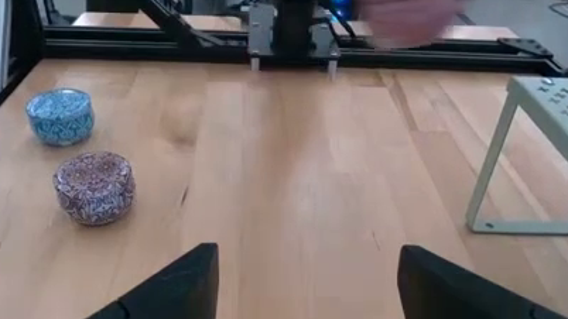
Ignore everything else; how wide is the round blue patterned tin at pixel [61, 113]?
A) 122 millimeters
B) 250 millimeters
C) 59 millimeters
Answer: C
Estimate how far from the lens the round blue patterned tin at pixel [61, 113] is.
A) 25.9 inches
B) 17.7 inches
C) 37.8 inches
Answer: B
